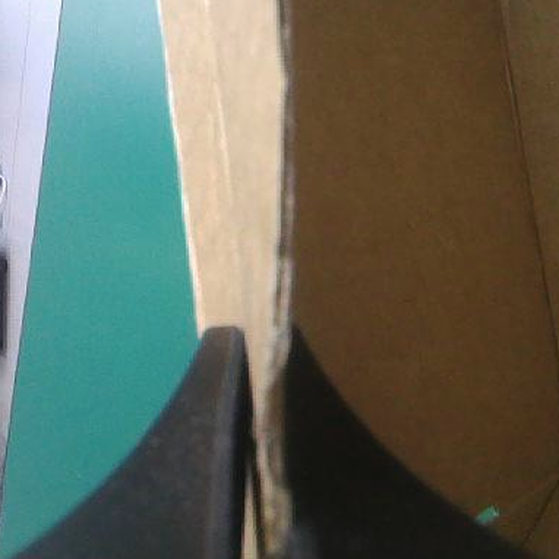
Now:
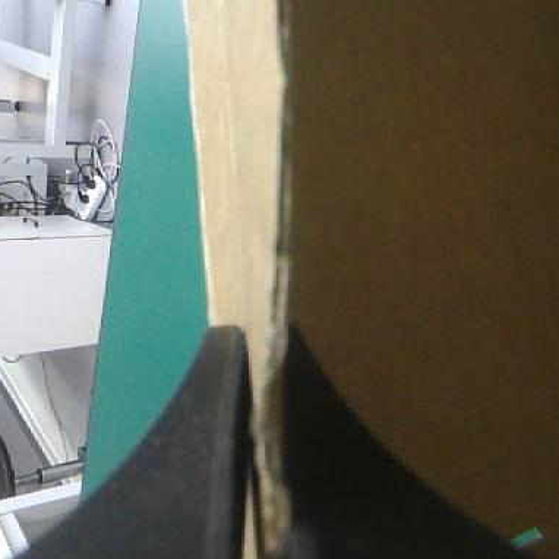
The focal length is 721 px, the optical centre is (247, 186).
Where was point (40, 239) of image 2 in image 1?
out of view
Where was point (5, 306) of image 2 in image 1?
out of view
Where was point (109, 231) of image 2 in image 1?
out of view
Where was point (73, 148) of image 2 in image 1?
out of view
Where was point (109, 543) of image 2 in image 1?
on the gripper
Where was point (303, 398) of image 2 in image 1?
on the gripper
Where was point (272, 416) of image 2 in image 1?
on the gripper
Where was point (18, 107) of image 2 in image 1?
out of view
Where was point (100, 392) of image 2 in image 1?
[21, 461]
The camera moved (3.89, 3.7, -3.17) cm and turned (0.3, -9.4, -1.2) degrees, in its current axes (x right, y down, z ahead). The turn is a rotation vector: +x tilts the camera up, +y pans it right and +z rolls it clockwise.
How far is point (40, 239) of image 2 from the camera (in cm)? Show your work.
Same point in image 1: out of view, so can't triangulate
Depth by eye ≈ 221.1 cm
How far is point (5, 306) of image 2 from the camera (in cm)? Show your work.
Same point in image 1: out of view, so can't triangulate
Depth by eye ≈ 217.9 cm
